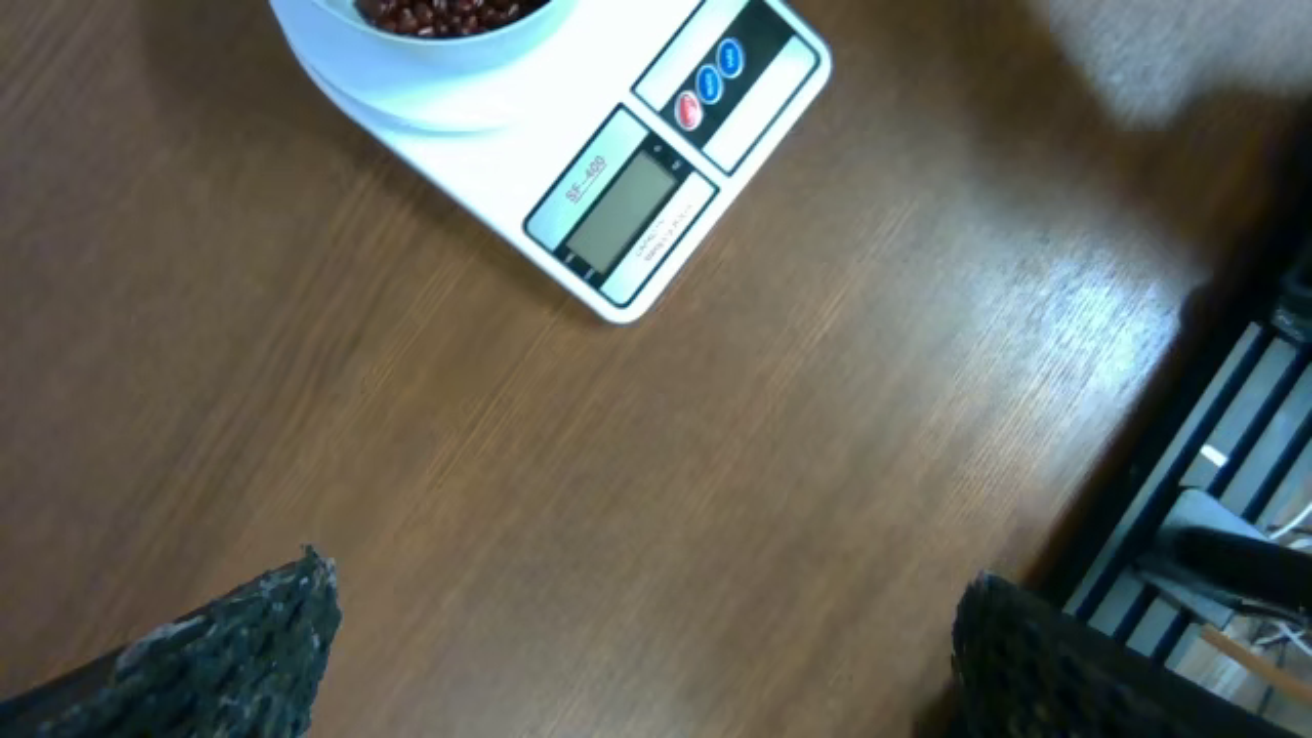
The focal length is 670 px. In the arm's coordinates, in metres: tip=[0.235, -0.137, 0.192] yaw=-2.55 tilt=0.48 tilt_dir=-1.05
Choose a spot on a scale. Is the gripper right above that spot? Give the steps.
Scale: at (599, 142)
Spot straight below the gripper: (638, 454)
Gap right in the picture ≈ -0.018 m
Gap up in the picture ≈ 0.133 m
Picture right, in the arm's axes = (cos(yaw), sin(yaw)) = (cos(-2.55), sin(-2.55)) = (-0.830, -0.558)
Picture up, in the arm's axes = (-sin(yaw), cos(yaw)) = (0.558, -0.830)
Move = gap right × picture right + gap up × picture up = -0.018 × (-0.830, -0.558) + 0.133 × (0.558, -0.830) = (0.089, -0.100) m
Target = tip + move = (0.235, -0.137) + (0.089, -0.100) = (0.324, -0.237) m
Distance to move = √(0.089² + (-0.100)²) = 0.134 m
Lined up (within 0.02 m)? 0.134 ≥ 0.02, so no
